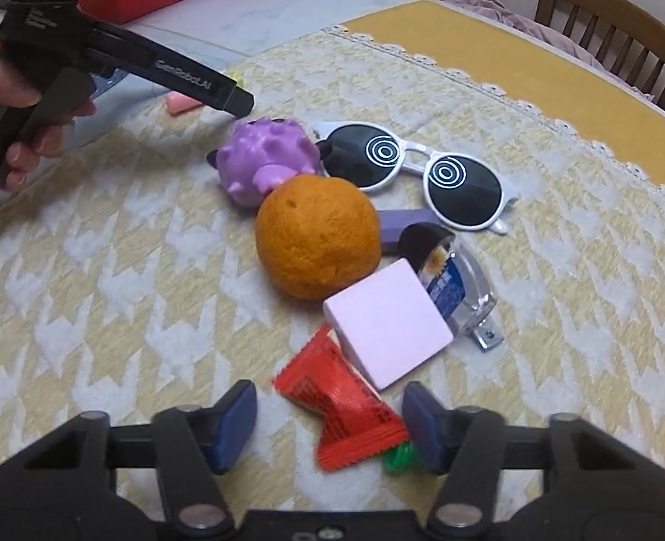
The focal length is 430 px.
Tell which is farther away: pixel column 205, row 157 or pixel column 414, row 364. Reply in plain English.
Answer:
That would be pixel column 205, row 157.
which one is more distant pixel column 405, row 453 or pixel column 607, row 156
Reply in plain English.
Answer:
Pixel column 607, row 156 is more distant.
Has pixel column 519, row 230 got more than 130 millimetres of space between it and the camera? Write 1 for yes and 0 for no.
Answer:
1
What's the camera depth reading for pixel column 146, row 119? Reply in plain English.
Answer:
The depth is 294 millimetres.
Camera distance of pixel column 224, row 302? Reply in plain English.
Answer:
It's about 199 millimetres away.
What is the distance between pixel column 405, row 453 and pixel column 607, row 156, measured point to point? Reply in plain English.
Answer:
They're about 291 millimetres apart.
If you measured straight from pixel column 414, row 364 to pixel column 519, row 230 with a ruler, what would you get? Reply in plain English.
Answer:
Somewhere around 117 millimetres.
